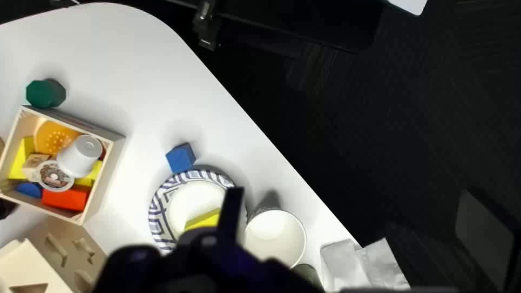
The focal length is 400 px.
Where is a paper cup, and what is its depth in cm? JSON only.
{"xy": [276, 233], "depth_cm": 56.6}
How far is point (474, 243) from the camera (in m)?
0.147
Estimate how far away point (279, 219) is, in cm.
56.0
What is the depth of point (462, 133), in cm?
150.5
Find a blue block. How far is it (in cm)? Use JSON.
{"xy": [180, 156], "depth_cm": 57.3}
